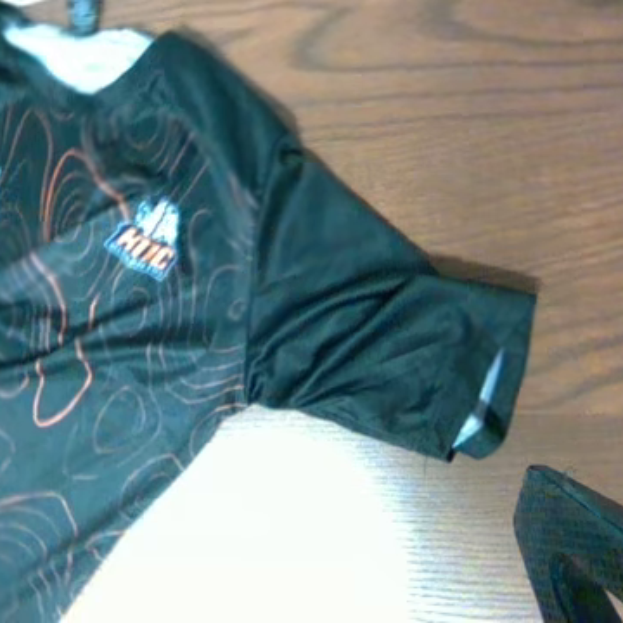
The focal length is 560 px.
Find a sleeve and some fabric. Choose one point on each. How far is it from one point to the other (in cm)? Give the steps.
Sleeve: pixel (388, 345), depth ~ 38.5 cm
Fabric: pixel (80, 269), depth ~ 46.9 cm
Gap in the image plane ~ 24.2 cm
Depth gap = 46.9 - 38.5 = 8.4 cm
Distance = sqrt(gap in the image plane**2 + depth gap**2) = sqrt(24.2**2 + 8.4**2) = 25.6 cm
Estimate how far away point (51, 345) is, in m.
0.48
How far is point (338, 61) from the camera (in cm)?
40.4
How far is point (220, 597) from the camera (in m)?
0.42
